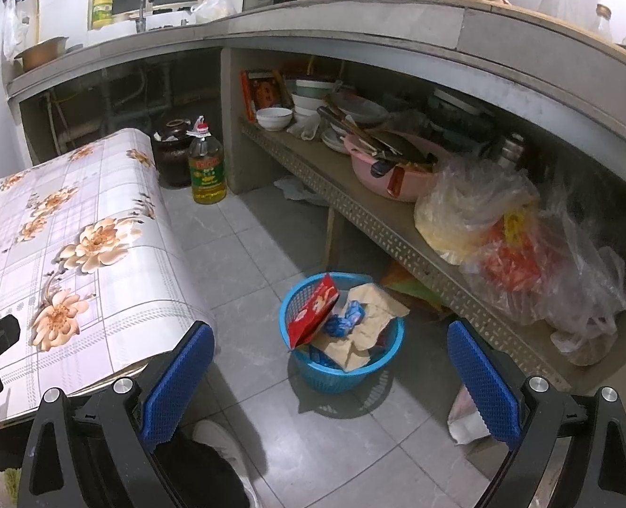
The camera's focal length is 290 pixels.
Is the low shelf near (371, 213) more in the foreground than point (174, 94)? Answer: yes
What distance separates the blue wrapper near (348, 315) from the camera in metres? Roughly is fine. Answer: around 0.55 meters
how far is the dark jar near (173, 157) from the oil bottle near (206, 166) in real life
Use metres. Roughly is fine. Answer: around 0.23 meters
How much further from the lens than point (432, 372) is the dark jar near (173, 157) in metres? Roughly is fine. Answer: around 0.48 meters
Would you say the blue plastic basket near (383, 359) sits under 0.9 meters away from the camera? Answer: yes
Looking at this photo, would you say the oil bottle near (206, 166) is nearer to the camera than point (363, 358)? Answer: no
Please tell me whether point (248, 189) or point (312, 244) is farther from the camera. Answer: point (248, 189)
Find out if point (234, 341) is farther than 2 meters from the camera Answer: no
